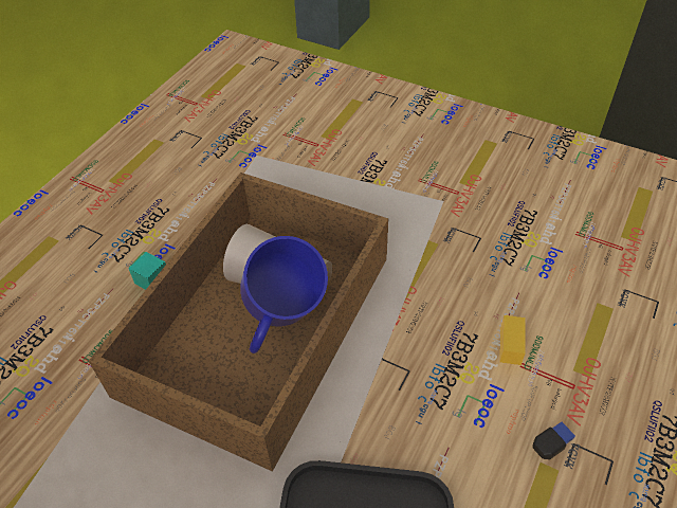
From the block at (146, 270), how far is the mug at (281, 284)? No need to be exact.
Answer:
About 18 centimetres, straight-line.
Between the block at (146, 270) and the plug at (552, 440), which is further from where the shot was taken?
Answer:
The block is the more distant one.
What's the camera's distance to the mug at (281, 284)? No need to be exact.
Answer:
It's roughly 73 centimetres from the lens.
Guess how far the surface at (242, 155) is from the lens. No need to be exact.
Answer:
I'd say 97 centimetres.
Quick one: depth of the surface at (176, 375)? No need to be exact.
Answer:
73 centimetres.
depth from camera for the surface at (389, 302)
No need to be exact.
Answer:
Roughly 79 centimetres from the viewpoint.
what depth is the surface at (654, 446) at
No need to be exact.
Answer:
I'd say 67 centimetres.
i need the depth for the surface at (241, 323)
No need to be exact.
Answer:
Approximately 78 centimetres.
